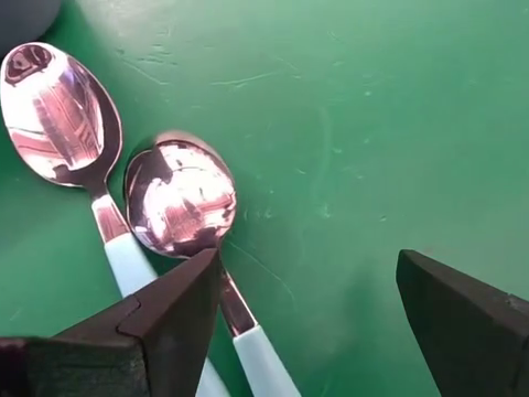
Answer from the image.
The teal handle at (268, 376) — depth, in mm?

107 mm

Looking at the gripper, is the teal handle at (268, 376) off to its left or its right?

left

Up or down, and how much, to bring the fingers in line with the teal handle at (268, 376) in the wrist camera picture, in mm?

30 mm down

